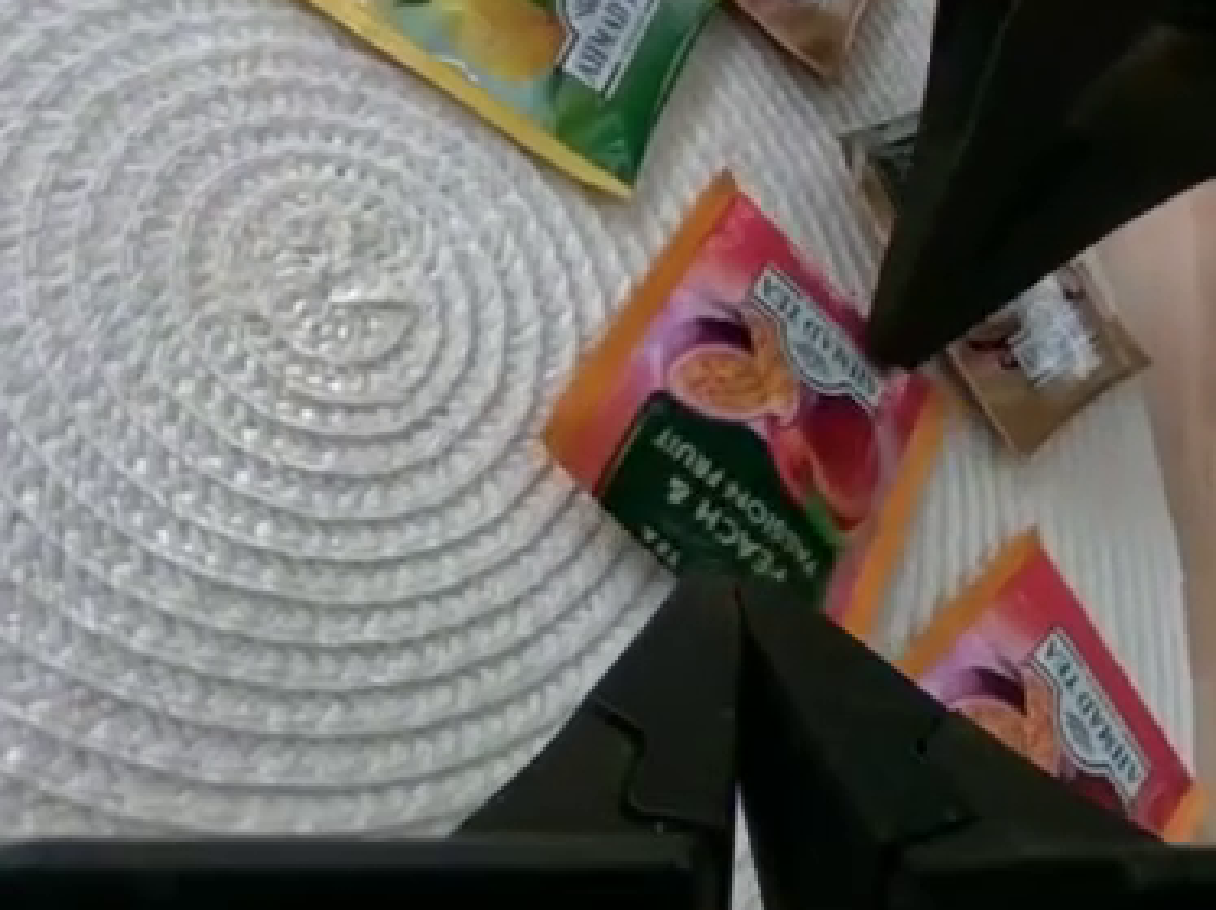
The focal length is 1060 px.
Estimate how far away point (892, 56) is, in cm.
24.5
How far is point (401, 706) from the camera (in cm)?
14.1
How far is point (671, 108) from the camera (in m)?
0.205
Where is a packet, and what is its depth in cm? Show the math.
Position in the image: (749, 443)
Endpoints: (629, 304), (894, 568)
Span in pixels = sqrt((894 - 629)^2 + (568 - 304)^2) = 374 px
Actual span ≈ 6.8 cm
Depth = focal length * actual span / span in pixels = 1060 * 6.8 / 374 = 19.3 cm
